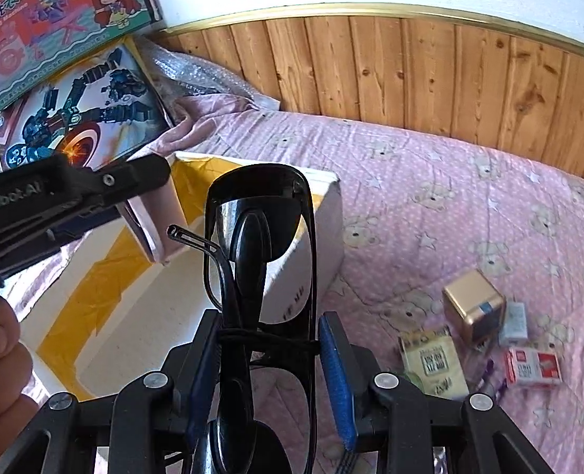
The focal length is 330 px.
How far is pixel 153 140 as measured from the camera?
62.6cm

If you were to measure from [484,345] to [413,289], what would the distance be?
103 millimetres

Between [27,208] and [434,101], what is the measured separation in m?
0.575

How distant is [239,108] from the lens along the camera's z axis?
2.248 ft

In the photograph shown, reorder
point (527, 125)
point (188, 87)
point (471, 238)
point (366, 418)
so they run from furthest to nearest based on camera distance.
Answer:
point (188, 87), point (527, 125), point (471, 238), point (366, 418)

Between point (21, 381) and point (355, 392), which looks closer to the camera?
point (355, 392)

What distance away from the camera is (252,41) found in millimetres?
587

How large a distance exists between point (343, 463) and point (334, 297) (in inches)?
6.99

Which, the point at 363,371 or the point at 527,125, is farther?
the point at 527,125

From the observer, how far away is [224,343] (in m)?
0.108

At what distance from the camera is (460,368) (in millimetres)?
263

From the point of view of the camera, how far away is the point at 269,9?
513mm

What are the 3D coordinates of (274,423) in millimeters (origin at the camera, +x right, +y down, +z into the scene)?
(-14, 172, 265)

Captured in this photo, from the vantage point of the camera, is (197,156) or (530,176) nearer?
(197,156)

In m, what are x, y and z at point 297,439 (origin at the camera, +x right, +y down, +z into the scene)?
(0.008, 0.181, 0.251)

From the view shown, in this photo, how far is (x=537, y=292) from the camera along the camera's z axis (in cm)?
29.7

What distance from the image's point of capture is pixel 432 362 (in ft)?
0.837

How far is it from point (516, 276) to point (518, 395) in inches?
5.68

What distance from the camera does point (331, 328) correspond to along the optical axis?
0.107 meters

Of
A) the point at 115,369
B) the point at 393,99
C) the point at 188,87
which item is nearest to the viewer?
the point at 115,369

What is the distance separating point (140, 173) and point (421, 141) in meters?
0.495

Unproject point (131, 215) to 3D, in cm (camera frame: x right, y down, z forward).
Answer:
(-9.3, -1.2, 17.3)

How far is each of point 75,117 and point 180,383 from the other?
2.462ft
